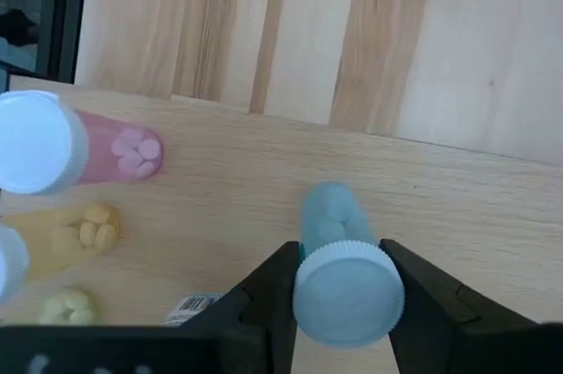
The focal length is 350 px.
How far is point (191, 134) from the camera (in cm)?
14.8
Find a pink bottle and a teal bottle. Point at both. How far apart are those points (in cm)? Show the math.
Pink bottle: pixel (56, 146), depth: about 8.8 cm
Teal bottle: pixel (342, 271), depth: about 8.0 cm
Difference in the image plane: about 7.7 cm
Depth difference = 8.8 - 8.0 = 0.8 cm
Straight-line distance = sqrt(difference in the image plane^2 + depth difference^2) = sqrt(7.7^2 + 0.8^2) = 7.7 cm
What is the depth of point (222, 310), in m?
0.064
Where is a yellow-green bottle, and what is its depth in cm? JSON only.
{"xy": [67, 308], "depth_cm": 14.6}
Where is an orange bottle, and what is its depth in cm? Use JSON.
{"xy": [18, 248], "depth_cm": 9.5}
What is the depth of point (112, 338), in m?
0.035
